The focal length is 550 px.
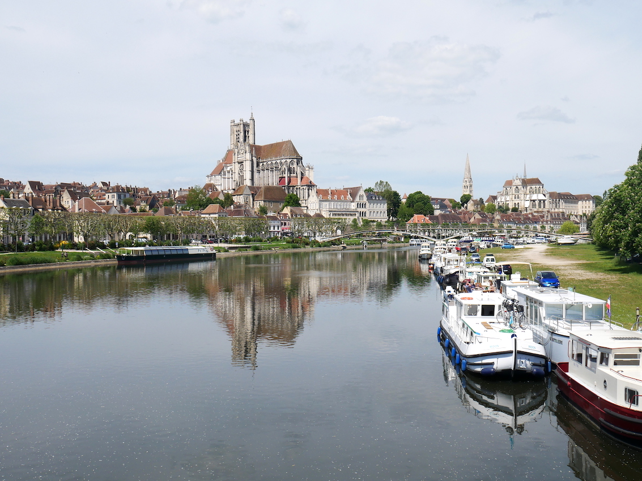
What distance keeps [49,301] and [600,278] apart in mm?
56104

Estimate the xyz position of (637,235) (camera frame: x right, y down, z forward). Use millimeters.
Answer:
(30874, -516, 53949)

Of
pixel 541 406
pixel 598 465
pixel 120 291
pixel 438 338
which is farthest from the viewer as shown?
pixel 120 291

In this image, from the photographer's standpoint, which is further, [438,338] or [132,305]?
[132,305]

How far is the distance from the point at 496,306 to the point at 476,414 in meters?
10.0

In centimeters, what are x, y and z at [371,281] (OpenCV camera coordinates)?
(692, 560, 7450)

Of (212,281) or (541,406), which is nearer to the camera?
(541,406)

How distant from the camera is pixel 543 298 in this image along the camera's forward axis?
1225 inches

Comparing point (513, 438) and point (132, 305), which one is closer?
point (513, 438)

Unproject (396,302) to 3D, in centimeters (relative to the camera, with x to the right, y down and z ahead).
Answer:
(763, 630, 5558)

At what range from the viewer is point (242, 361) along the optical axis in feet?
107

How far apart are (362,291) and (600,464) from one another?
45740 mm

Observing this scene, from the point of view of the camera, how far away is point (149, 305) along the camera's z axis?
54.4 m

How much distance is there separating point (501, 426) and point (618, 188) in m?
55.8

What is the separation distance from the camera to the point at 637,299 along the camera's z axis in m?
41.7

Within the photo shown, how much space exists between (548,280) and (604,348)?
31.1m

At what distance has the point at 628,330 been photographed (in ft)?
80.1

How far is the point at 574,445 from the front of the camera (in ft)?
69.2

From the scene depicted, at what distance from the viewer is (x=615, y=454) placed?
20030mm

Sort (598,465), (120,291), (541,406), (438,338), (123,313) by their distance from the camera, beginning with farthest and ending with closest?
(120,291), (123,313), (438,338), (541,406), (598,465)

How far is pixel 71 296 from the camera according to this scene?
59254mm

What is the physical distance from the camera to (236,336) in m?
39.8

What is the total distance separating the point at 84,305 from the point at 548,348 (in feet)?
140
